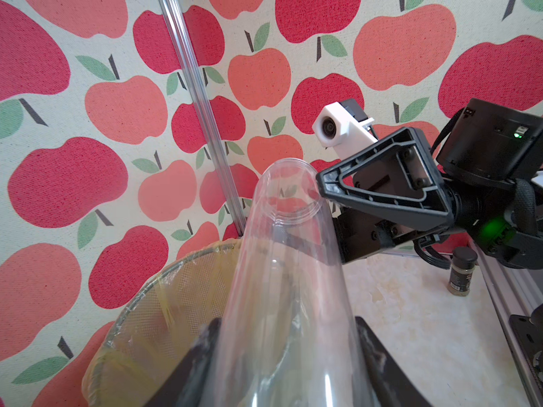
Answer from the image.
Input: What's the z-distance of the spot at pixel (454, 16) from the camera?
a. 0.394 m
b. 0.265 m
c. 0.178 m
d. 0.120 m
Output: a
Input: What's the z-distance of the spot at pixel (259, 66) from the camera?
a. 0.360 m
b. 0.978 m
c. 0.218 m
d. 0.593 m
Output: d
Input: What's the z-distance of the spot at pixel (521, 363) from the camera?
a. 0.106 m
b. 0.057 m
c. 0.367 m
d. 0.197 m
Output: c
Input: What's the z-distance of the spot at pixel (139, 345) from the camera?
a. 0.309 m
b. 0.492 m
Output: a
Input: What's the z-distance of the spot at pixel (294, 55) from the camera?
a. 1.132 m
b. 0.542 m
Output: b
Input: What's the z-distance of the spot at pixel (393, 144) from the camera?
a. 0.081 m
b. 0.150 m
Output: b
